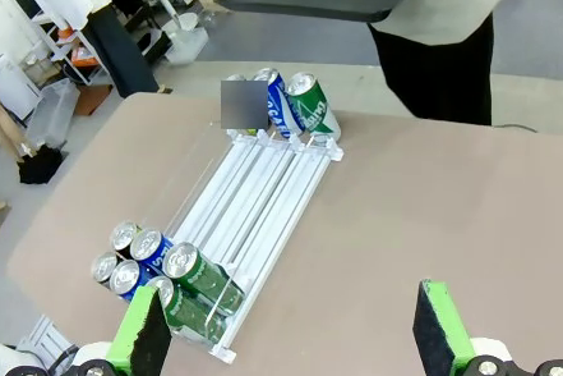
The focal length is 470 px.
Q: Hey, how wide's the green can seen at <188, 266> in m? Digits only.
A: 0.044
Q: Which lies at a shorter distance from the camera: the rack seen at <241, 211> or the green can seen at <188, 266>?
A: green can
